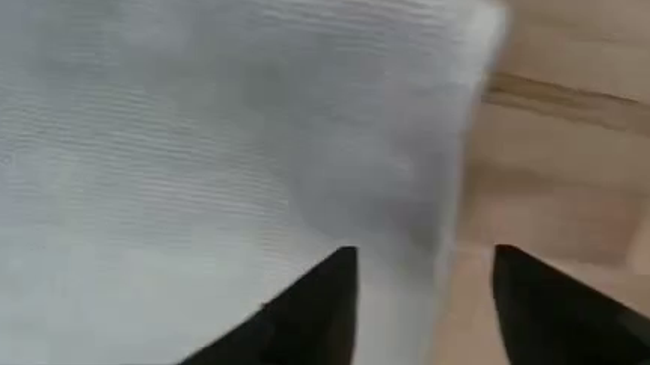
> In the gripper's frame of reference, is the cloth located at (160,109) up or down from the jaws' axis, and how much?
3.3 cm up
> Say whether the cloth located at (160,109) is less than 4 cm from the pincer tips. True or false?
False
